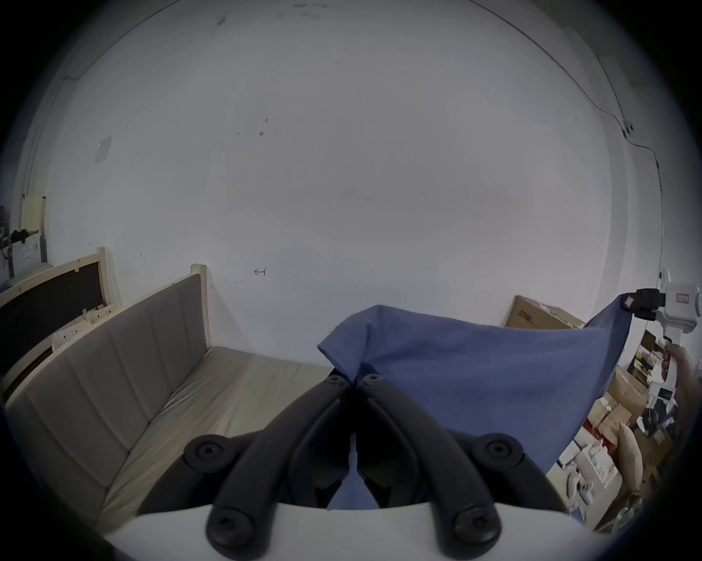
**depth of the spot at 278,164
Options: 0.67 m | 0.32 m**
0.67 m

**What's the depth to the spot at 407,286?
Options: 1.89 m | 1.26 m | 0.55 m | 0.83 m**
0.83 m

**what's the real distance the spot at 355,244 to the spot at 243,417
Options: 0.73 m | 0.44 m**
0.73 m

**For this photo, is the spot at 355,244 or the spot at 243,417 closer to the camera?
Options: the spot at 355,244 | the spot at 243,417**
the spot at 243,417

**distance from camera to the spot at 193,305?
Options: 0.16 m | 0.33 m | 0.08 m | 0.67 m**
0.67 m

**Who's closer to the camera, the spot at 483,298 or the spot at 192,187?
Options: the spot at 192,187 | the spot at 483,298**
the spot at 192,187

